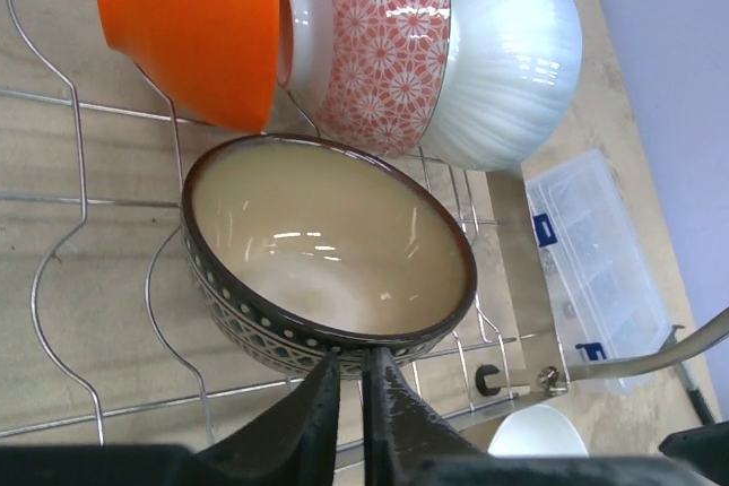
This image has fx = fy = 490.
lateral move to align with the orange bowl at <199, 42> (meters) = left by 0.056
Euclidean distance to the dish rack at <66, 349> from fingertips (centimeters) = 14.7
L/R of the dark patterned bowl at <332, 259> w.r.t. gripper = left
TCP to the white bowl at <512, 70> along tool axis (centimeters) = 15.7
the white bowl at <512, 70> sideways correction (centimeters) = right by 7.2
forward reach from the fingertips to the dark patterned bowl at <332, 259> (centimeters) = 6.4
